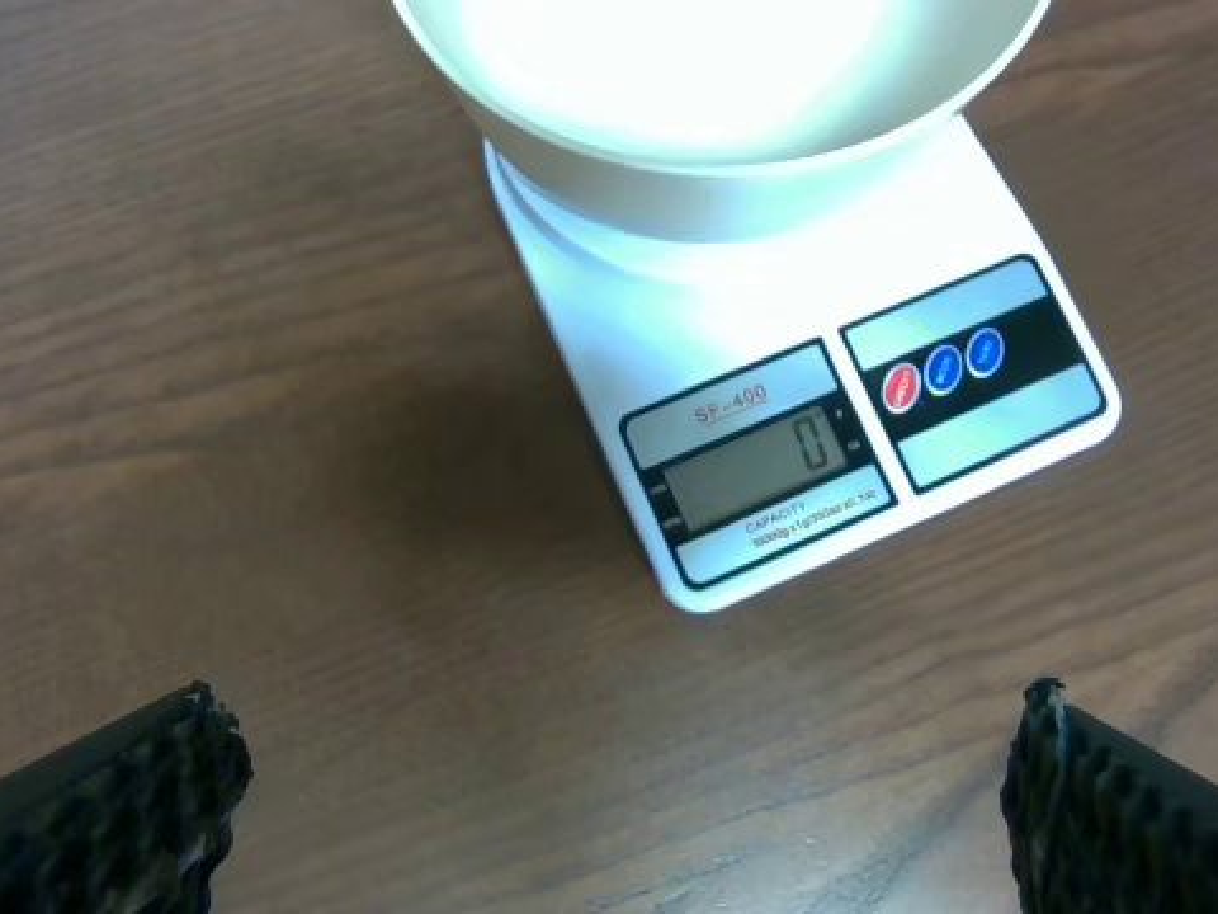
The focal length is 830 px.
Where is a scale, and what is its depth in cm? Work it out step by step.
Position in the image: (841, 369)
Opposite edges: (576, 388), (1015, 203)
Size in the image = sqrt((1015 - 576)**2 + (388 - 203)**2) = 476 px
True size ~ 15.1 cm
Distance = focal length * true size / size in the image = 830 * 15.1 / 476 = 26.3 cm
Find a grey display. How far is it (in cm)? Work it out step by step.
Position in the image: (785, 455)
Opposite edges: (676, 502), (834, 434)
Size in the image = sqrt((834 - 676)**2 + (502 - 434)**2) = 172 px
True size ~ 5.1 cm
Distance = focal length * true size / size in the image = 830 * 5.1 / 172 = 24.6 cm
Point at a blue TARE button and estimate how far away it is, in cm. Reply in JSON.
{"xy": [988, 346], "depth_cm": 25.0}
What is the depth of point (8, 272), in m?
0.285
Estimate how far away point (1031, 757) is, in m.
0.095
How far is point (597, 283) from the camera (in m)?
0.253
